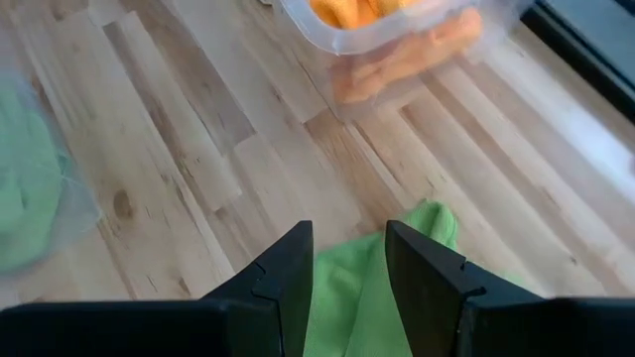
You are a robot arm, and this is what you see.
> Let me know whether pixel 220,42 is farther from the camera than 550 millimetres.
no
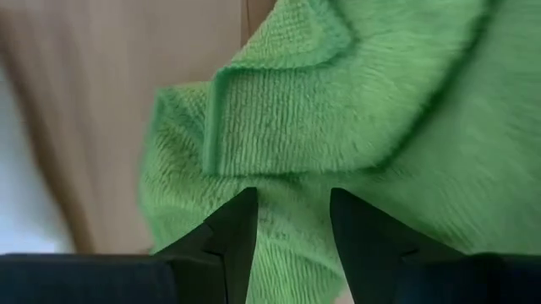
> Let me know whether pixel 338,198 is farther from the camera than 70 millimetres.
yes
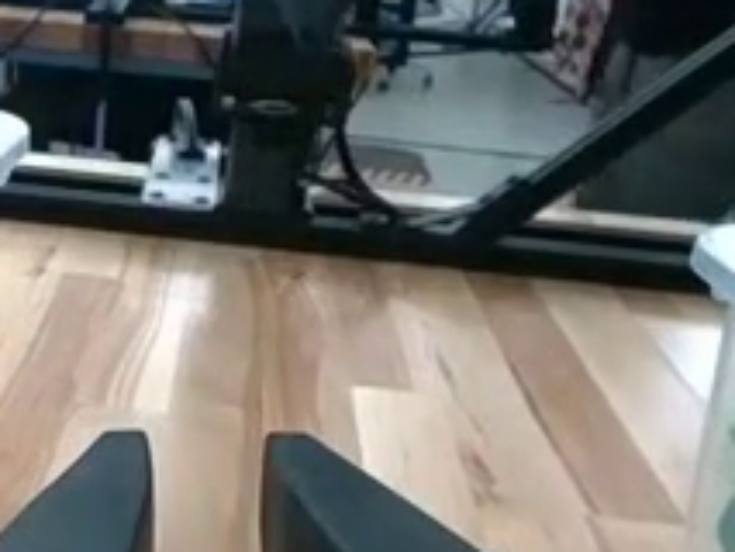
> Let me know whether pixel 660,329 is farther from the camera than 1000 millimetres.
no
